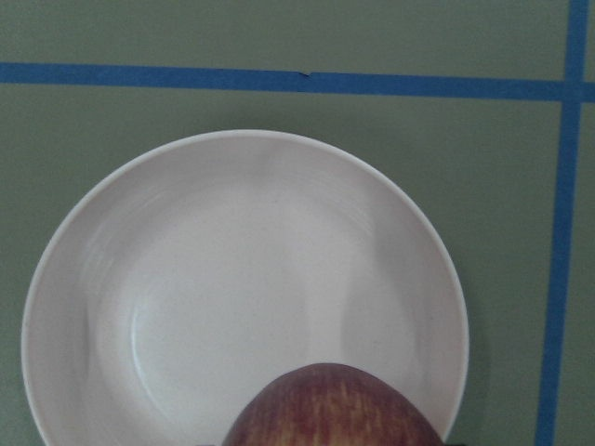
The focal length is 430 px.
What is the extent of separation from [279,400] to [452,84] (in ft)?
0.546

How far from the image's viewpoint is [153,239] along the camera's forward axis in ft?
0.682

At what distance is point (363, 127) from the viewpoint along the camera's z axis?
0.700 ft

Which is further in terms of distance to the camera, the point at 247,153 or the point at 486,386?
the point at 486,386

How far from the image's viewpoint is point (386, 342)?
0.214 meters

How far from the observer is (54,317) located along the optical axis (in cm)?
19.8

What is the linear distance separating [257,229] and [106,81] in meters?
0.103

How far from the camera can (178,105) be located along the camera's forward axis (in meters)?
0.211

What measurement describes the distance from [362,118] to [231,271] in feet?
0.325

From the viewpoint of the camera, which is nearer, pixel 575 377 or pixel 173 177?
pixel 173 177

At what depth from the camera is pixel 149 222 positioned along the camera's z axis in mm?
206

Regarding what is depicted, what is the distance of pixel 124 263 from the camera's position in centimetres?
20.8

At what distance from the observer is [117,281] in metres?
0.209

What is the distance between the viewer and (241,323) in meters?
0.213

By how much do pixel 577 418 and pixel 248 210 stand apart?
8.03 inches

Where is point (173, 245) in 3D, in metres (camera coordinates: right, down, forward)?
(-0.060, 0.010, 0.209)

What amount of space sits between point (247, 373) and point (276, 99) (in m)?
0.135

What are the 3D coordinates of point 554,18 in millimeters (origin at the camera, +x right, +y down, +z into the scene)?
(126, -102, 211)

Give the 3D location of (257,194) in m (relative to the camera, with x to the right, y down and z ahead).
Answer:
(-0.019, -0.015, 0.208)

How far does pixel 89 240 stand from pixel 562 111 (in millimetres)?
237
